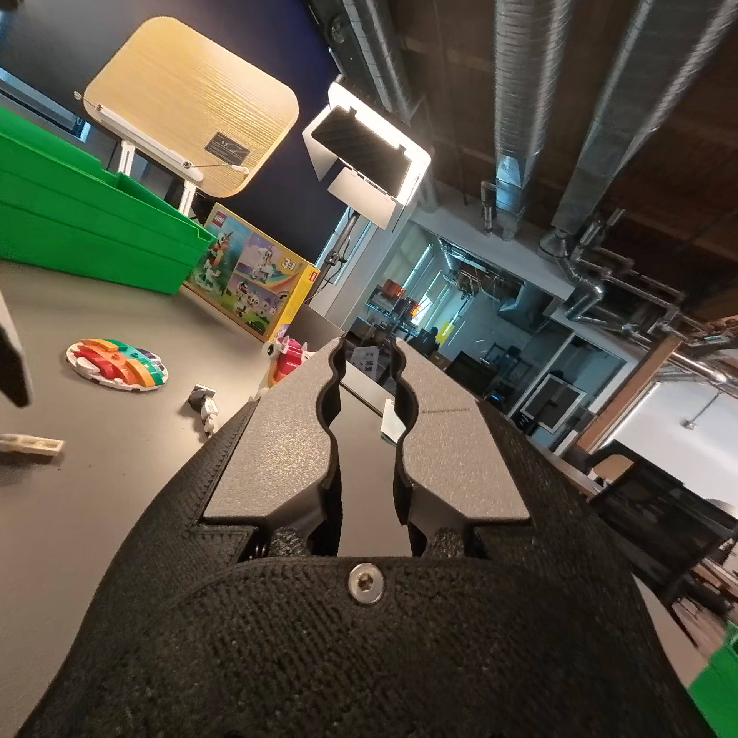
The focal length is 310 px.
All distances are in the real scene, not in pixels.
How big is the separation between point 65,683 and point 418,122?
15.010 feet

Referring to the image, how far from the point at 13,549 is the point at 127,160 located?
718 mm

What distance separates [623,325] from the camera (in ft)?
14.37

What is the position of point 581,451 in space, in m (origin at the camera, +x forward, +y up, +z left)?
(4.217, -1.123, -2.892)

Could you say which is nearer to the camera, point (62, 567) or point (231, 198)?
point (62, 567)

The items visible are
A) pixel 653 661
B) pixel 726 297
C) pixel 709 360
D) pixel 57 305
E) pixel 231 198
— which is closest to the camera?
pixel 653 661

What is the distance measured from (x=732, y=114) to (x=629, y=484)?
2630mm

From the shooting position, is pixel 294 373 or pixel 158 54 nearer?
pixel 294 373

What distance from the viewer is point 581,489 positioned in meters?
1.91

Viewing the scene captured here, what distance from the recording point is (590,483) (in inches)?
86.35

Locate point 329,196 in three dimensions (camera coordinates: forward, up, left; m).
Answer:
(2.193, 1.221, 0.282)

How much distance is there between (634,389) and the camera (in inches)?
162.90

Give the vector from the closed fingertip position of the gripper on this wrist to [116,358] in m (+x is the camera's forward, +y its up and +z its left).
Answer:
(0.077, -0.006, 0.187)

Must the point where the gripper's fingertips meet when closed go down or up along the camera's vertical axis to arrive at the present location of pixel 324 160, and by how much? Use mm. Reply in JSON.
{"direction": "up", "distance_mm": 458}

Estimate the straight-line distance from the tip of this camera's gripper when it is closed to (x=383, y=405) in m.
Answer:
0.41

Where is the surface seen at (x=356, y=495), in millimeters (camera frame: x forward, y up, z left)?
(270, -110, 11)

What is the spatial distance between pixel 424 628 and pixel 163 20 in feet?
3.04

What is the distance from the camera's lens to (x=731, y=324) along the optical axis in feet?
11.58

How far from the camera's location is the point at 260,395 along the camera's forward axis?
274 millimetres

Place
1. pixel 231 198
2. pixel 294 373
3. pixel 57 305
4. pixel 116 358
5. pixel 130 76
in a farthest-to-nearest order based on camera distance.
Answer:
pixel 231 198, pixel 130 76, pixel 57 305, pixel 116 358, pixel 294 373

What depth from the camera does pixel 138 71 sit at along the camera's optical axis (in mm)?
548

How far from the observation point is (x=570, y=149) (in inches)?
122.72

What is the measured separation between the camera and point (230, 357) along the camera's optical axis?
0.37m

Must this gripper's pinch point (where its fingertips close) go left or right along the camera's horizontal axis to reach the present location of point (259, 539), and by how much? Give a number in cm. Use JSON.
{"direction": "left", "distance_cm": 2.2}

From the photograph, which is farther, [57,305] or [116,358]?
[57,305]

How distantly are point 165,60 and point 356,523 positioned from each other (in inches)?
32.19

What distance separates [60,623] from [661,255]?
5.17 m
